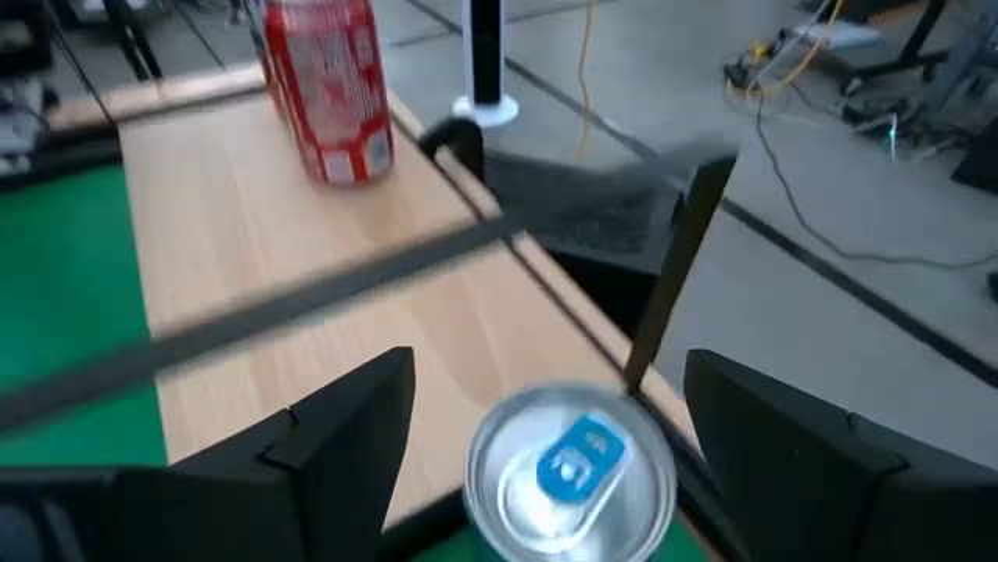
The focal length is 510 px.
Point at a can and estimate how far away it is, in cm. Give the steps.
Position in the image: (569, 467)
Edge pixels: (465, 473), (674, 473)
Size in the image = 674 - 465 = 209 px
True size ~ 5.4 cm
Distance from the camera = focal length * true size / size in the image = 510 * 5.4 / 209 = 13.2 cm
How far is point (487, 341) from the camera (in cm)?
26.9
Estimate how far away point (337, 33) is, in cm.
28.4
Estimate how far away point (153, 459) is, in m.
0.269
